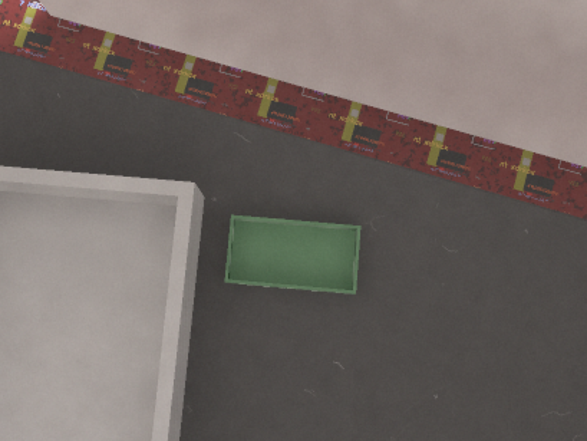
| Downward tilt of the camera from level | 82 deg |
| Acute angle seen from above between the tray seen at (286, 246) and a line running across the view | 5 deg |
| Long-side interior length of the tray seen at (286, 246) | 7.5 cm |
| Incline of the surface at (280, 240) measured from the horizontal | 0 deg |
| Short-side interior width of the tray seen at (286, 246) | 3.7 cm |
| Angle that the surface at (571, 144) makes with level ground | 90 deg |
